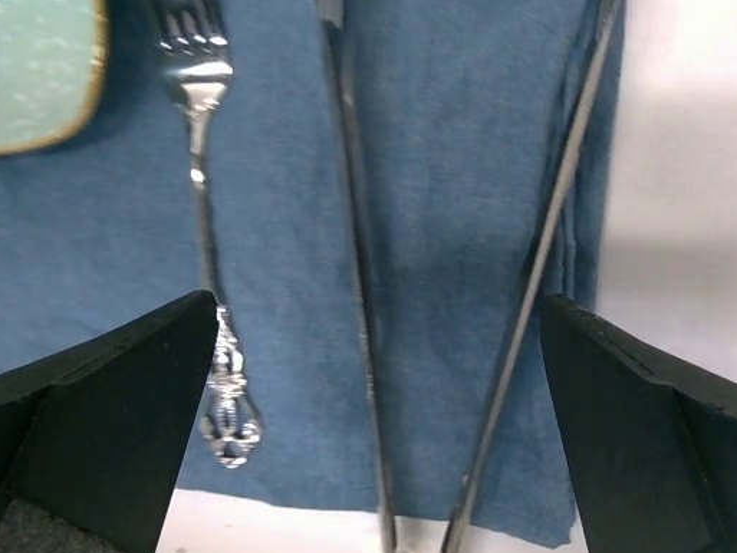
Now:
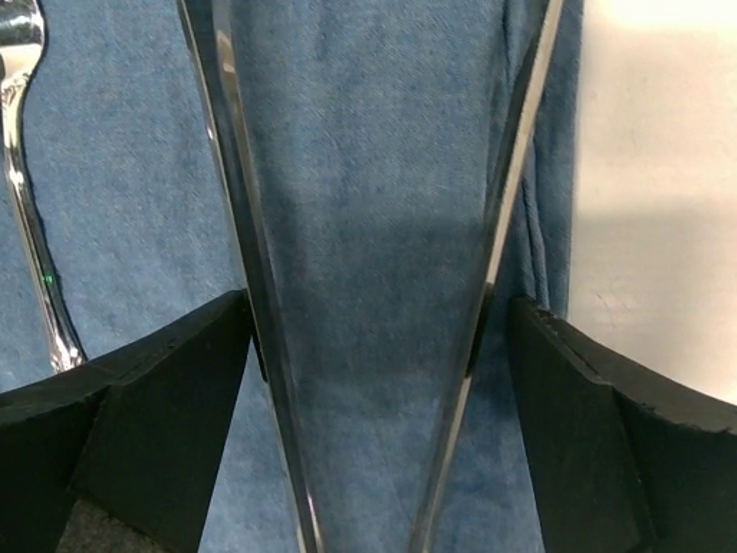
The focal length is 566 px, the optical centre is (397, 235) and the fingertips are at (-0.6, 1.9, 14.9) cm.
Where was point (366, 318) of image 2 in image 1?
[439, 295]
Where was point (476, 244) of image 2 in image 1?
[526, 244]
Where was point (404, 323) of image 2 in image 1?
[465, 301]
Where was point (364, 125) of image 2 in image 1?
[448, 150]
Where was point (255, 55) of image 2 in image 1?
[376, 95]
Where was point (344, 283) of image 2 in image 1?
[425, 268]
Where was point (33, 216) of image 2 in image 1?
[206, 204]
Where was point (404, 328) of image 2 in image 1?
[465, 304]
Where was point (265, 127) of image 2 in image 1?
[379, 147]
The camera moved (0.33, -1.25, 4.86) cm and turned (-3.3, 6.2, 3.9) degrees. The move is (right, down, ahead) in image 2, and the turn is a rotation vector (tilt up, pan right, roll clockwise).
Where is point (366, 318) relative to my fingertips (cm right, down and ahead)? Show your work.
In image 1: (439, 295)
Lens distortion: small
Corrected for the turn = (439, 295) rotated by (3.3, -6.2, -3.9) degrees = (380, 261)
Parallax in y = 261 − 318 = -57 px
Pixels from centre = 261 − 235 = 26 px
Depth = (focal length × move down − pixels from centre × move ahead) ÷ parallax = (566 × (-1.25) − 26 × 4.86) ÷ (-57) = (-707.5 − 126.36) ÷ (-57) = -833.86 ÷ (-57) = 14.6 cm
Right of the camera = (x − centre x) × depth ÷ focal length = (366 − 397) × 14.6 ÷ 566 = -0.8 cm
Down from the camera = (y − centre y) × depth ÷ focal length = (318 − 235) × 14.6 ÷ 566 = 2.1 cm
From the fingertips = (right, down, depth) − fingertips = (-0.8, 2.1, 14.6) − (-0.6, 1.9, 14.9) = (-0.2, 0.2, -0.3) cm
Between the fingers? yes
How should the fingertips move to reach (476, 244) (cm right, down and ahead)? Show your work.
In image 1: (526, 244)
Lens distortion: small
Corrected for the turn = (526, 244) rotated by (3.3, -6.2, -3.9) degrees = (462, 205)
Parallax in y = 205 − 244 = -39 px
Pixels from centre = 205 − 235 = -30 px
Depth = (focal length × move down − pixels from centre × move ahead) ÷ parallax = (566 × (-1.25) − (-30) × 4.86) ÷ (-39) = (-707.5 − (-145.8)) ÷ (-39) = -561.7 ÷ (-39) = 14.4 cm
Right of the camera = (x − centre x) × depth ÷ focal length = (476 − 397) × 14.4 ÷ 566 = 2.0 cm
Down from the camera = (y − centre y) × depth ÷ focal length = (244 − 235) × 14.4 ÷ 566 = 0.2 cm
From the fingertips = (right, down, depth) − fingertips = (2.0, 0.2, 14.4) − (-0.6, 1.9, 14.9) = (2.6, -1.7, -0.5) cm
Between the fingers? maybe
